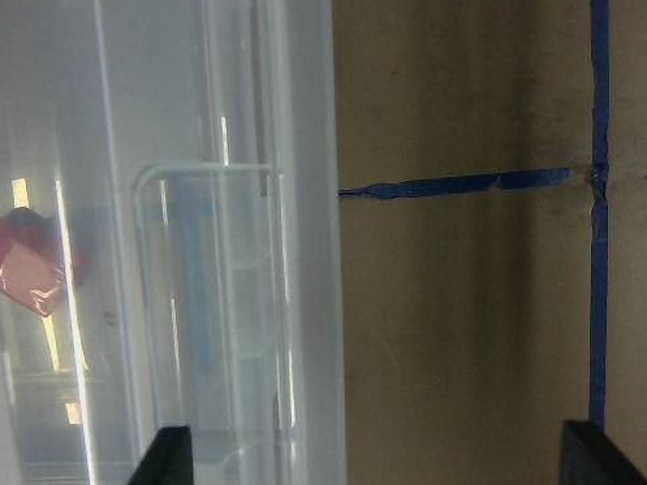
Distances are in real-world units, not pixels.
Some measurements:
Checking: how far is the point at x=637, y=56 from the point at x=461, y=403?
0.228 meters
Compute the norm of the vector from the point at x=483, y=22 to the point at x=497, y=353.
0.195 meters
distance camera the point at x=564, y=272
0.357 meters
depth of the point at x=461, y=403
0.376 meters
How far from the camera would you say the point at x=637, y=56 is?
0.329 meters
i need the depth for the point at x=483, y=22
0.325 meters
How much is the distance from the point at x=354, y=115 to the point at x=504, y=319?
0.152 meters
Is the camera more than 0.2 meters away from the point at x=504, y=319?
Yes
